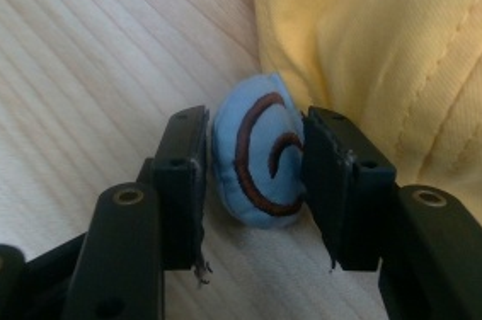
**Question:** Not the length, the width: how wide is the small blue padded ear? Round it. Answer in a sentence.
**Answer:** The width of the small blue padded ear is 2cm.

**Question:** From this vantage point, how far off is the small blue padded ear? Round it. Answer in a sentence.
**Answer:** The distance between the lens and the small blue padded ear is 9cm.

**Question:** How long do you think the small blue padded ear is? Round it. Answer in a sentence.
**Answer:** The true length of the small blue padded ear, not its pixel size, is 4cm.

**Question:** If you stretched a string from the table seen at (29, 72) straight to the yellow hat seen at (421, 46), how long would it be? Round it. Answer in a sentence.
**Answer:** The table and the yellow hat sit about 11cm from each other.

